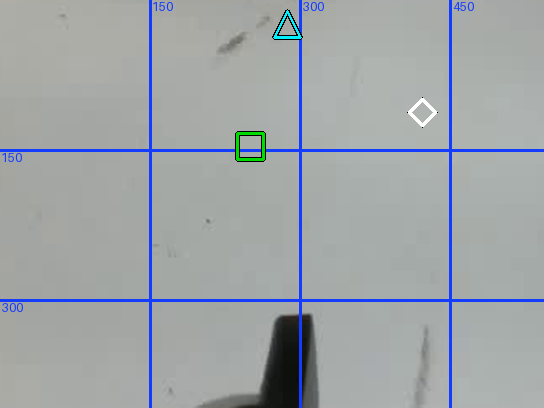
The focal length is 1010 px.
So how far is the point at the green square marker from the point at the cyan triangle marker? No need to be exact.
84 mm
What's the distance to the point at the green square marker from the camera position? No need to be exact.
552 mm
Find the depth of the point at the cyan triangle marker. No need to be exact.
588 mm
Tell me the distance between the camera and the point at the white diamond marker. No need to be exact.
577 mm
